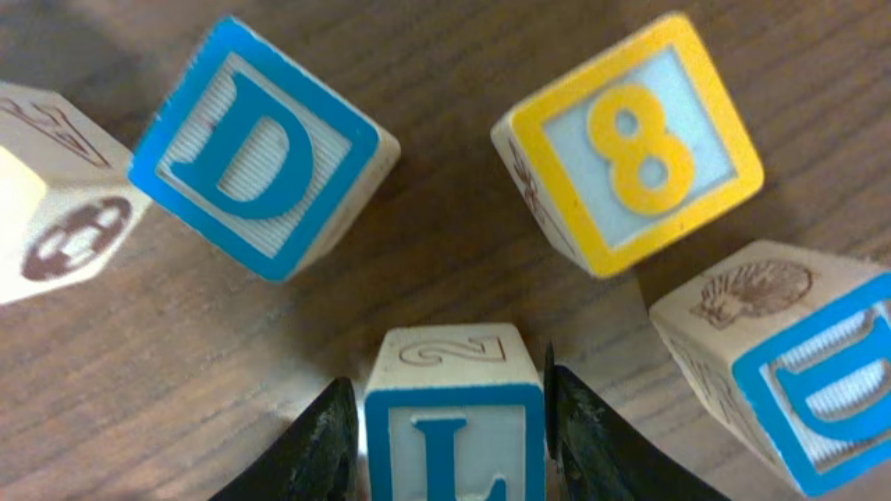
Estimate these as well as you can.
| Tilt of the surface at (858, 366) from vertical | 83 degrees |
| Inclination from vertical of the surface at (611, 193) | 89 degrees |
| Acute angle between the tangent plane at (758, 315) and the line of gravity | 0 degrees |
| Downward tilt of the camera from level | 81 degrees |
